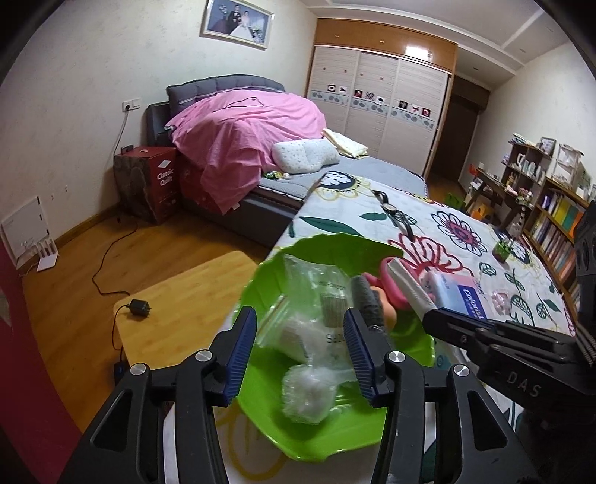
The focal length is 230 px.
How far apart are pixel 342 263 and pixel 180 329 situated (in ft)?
1.92

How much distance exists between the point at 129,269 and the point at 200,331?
2.838 feet

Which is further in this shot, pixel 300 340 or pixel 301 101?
pixel 301 101

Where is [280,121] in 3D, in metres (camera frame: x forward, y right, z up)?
(1.509, -0.136, 0.981)

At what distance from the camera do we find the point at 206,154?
129.5cm

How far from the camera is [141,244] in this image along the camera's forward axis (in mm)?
1278

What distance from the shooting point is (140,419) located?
0.134ft

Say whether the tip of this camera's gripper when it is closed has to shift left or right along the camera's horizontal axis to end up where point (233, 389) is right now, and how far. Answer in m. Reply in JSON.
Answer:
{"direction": "left", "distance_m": 0.024}

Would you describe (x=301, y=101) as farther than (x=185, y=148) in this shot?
Yes

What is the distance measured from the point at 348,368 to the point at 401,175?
7.447 feet

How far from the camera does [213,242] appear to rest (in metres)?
1.41

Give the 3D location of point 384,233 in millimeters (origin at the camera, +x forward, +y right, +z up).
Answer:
(368, 144, 32)

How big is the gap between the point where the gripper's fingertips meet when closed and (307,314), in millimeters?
36

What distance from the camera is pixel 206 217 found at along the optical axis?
1556 mm

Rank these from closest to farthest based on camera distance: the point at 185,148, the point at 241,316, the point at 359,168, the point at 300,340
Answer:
1. the point at 241,316
2. the point at 300,340
3. the point at 185,148
4. the point at 359,168

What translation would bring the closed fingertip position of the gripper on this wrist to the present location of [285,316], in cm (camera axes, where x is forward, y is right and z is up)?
(3.5, -1.0, -1.2)

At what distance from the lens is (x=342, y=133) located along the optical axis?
11.332 ft

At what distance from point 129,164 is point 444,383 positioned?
6.147 feet

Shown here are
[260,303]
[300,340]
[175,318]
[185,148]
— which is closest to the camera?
[300,340]

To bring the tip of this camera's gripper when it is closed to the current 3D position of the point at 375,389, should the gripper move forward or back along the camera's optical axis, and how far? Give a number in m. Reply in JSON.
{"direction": "back", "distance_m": 0.065}

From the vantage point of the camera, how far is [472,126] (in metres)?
3.35

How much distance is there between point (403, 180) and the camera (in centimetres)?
188.5

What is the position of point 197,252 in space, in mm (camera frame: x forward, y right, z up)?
(1315, -623, 0)

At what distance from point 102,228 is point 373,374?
202.8cm

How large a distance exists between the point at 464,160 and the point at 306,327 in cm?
567.0

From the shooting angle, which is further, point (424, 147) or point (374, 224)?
point (424, 147)

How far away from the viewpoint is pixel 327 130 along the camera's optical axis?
2.23m
